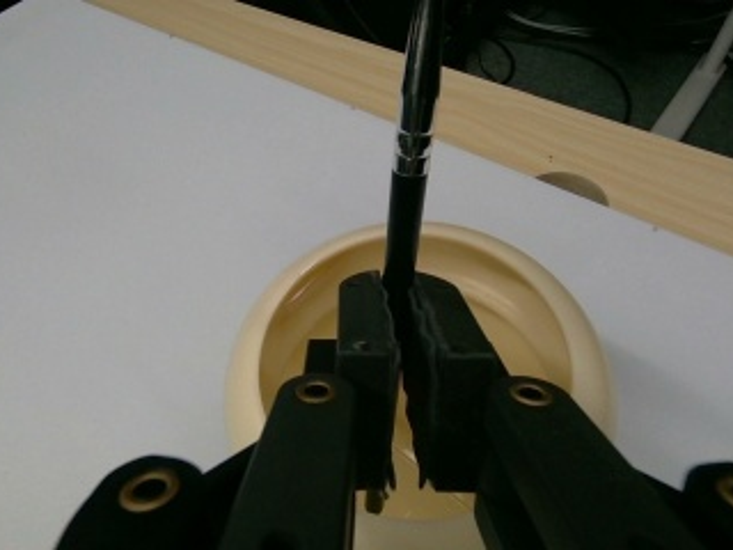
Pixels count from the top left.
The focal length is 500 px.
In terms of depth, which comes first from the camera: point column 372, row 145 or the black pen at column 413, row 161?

black pen at column 413, row 161

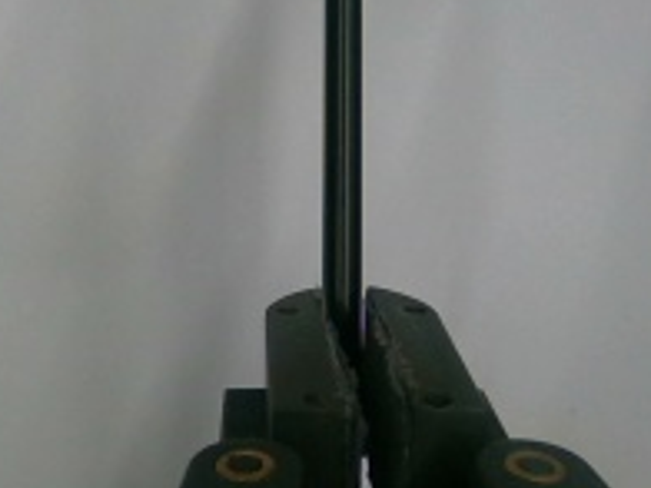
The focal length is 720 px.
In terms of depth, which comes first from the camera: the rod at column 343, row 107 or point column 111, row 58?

rod at column 343, row 107

